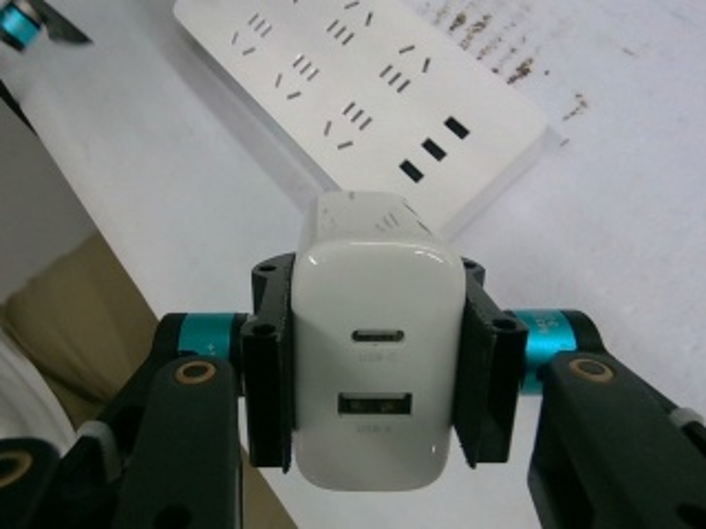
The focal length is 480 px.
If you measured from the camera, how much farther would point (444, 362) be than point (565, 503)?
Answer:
2.0 cm.
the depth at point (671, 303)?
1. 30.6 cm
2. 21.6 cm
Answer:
2.
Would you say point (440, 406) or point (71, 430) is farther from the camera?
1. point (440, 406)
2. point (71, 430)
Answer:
2.
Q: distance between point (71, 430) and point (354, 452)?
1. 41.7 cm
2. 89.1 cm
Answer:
1.
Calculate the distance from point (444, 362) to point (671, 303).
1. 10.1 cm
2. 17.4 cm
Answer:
2.
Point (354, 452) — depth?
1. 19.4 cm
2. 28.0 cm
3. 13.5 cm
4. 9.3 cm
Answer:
4.
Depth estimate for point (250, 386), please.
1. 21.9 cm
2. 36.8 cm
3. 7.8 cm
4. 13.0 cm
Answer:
3.
